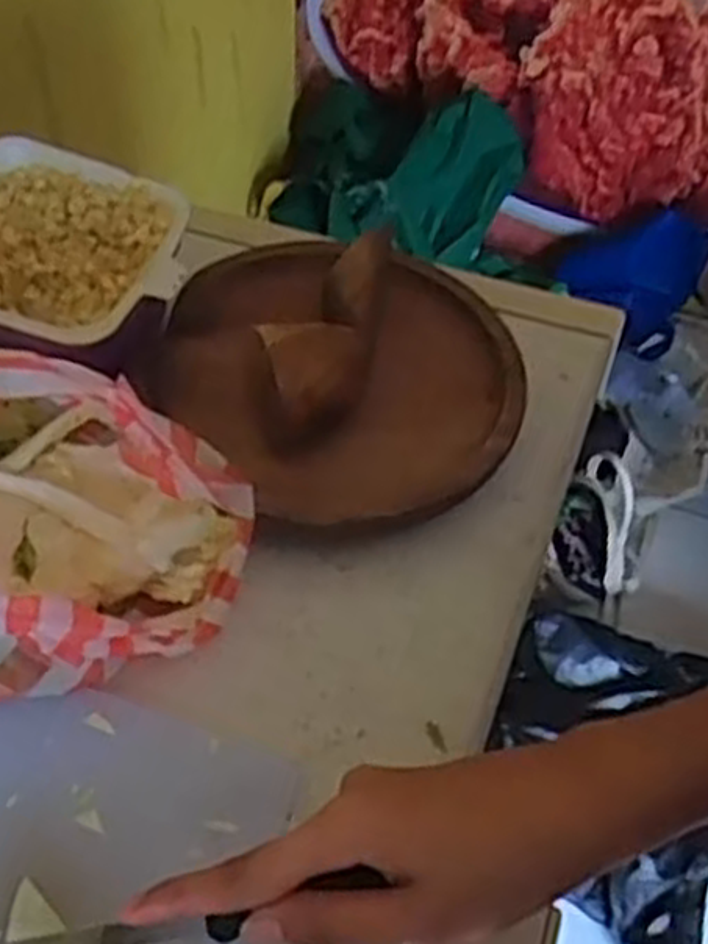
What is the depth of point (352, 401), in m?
0.532
